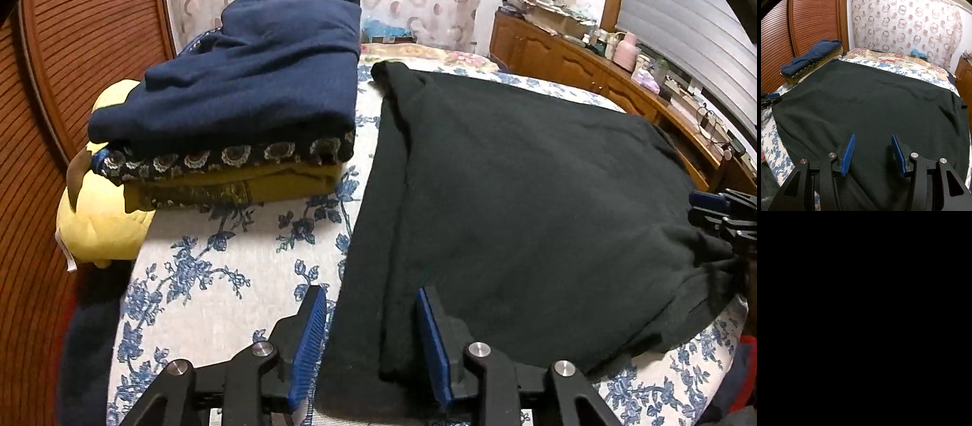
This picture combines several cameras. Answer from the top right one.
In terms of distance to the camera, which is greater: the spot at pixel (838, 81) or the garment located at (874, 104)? the spot at pixel (838, 81)
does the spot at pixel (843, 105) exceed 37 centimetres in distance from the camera no
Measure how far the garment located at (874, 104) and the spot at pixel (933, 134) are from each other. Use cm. 11.9 centimetres
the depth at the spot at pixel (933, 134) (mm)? 127 millimetres
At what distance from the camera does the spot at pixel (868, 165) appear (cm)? 10.9 centimetres
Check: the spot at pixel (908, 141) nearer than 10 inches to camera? yes
